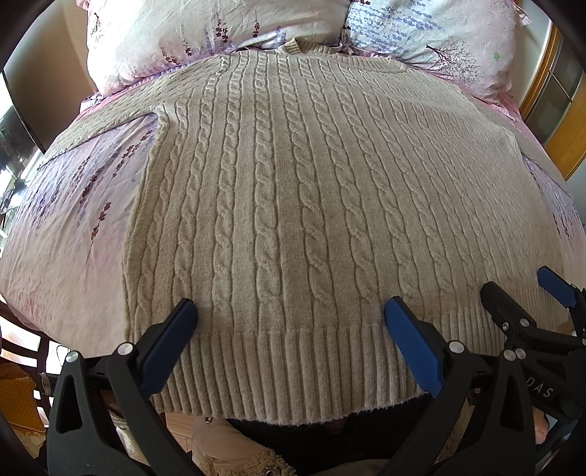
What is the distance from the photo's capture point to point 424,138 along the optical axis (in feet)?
0.559

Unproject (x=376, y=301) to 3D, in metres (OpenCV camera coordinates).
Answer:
(0.044, 0.032, 0.107)

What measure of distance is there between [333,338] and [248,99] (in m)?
0.211

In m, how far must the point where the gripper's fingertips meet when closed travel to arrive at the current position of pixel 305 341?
0.037

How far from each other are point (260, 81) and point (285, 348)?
10.02 inches

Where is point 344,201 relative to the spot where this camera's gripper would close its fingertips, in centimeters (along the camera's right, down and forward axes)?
(3.2, -5.8, 0.3)

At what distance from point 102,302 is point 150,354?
0.300 feet

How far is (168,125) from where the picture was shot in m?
0.176

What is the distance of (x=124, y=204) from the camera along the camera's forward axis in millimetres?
145

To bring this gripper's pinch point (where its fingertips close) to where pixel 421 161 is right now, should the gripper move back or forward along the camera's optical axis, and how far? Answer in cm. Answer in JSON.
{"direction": "forward", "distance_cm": 2.6}

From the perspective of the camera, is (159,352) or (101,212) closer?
(159,352)

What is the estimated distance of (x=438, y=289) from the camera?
0.109m

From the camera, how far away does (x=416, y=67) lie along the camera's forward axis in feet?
0.896

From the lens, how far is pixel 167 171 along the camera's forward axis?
0.148m

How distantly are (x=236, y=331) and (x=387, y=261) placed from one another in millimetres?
88

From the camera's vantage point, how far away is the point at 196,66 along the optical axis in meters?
0.246

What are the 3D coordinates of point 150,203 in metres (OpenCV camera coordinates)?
(-0.100, -0.025, 0.134)

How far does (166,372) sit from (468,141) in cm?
31.9

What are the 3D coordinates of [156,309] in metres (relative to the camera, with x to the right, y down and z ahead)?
(-0.075, 0.039, 0.103)

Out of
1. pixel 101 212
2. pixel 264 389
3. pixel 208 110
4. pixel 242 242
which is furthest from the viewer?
pixel 208 110

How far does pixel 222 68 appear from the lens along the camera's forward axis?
0.240 m

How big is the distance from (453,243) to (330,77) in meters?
0.238

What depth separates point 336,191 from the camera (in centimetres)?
13.6

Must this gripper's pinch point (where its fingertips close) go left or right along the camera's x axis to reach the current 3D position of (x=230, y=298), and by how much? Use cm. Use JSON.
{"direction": "left", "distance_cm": 3.1}

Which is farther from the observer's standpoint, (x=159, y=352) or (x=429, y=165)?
(x=429, y=165)

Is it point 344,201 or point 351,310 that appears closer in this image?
point 351,310

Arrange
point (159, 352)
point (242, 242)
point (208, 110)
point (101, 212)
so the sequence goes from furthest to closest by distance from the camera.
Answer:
point (208, 110)
point (101, 212)
point (242, 242)
point (159, 352)
